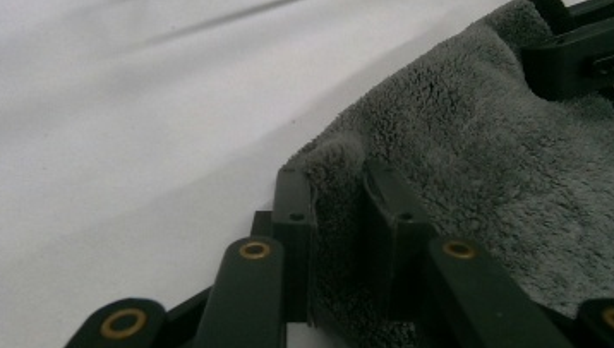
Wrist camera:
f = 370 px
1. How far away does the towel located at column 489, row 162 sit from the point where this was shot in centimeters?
Around 11.3 centimeters
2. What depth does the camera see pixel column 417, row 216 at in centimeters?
Around 7.4 centimeters
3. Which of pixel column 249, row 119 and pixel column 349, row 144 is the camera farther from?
Pixel column 249, row 119
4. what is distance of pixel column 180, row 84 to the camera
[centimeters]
Around 12.1 centimeters
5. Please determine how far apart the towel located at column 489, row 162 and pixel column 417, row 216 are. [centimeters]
Around 5.2 centimeters
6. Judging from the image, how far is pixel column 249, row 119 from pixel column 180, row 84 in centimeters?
Around 2.5 centimeters
